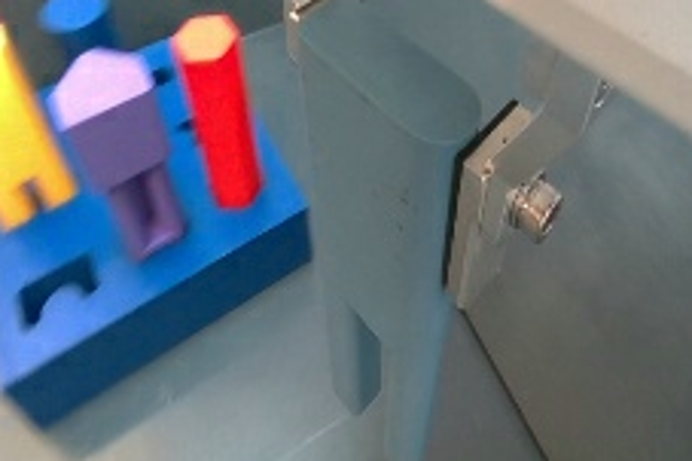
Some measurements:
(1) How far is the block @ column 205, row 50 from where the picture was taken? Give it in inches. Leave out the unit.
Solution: 11.8
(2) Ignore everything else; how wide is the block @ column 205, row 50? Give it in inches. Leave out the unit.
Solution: 1.3
